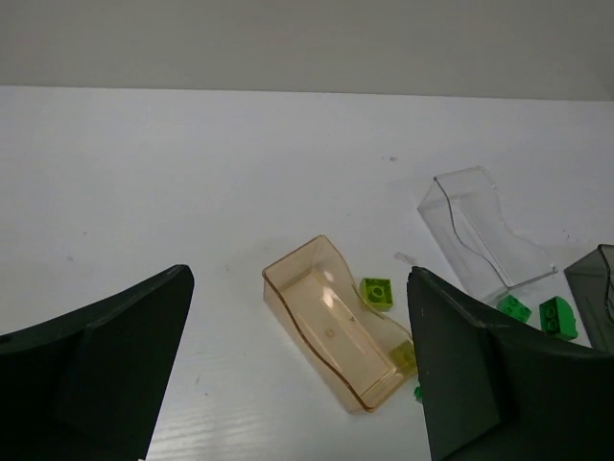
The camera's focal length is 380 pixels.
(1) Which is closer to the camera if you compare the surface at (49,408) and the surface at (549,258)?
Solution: The surface at (49,408)
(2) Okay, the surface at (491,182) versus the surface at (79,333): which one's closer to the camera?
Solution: The surface at (79,333)
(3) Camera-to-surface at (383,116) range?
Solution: 0.606 m
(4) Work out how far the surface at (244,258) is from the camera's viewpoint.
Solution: 0.439 m
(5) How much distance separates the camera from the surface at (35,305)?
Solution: 0.376 m
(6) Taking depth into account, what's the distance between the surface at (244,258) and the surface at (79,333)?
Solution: 0.358 m
